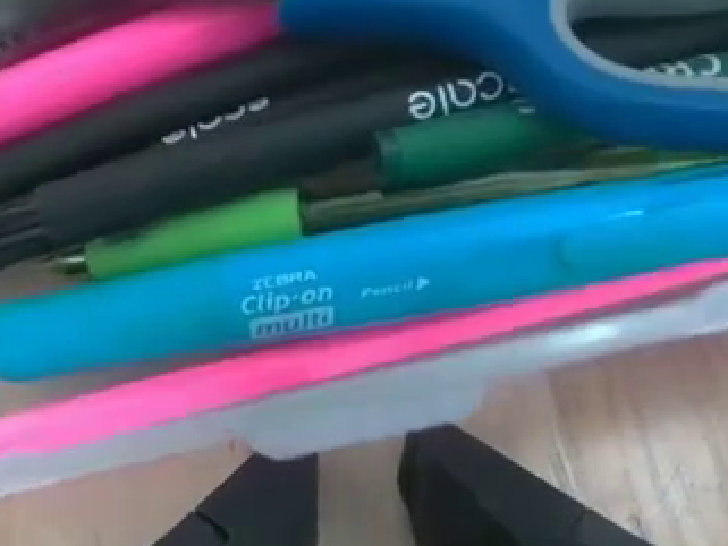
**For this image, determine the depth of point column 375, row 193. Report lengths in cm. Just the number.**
9.7

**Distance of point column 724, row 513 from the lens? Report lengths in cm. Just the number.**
11.0

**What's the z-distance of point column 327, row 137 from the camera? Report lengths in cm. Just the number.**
9.5

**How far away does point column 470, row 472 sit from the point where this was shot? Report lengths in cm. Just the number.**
8.7

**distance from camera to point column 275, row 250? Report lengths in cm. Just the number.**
9.1

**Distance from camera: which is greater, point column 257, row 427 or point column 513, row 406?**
point column 513, row 406

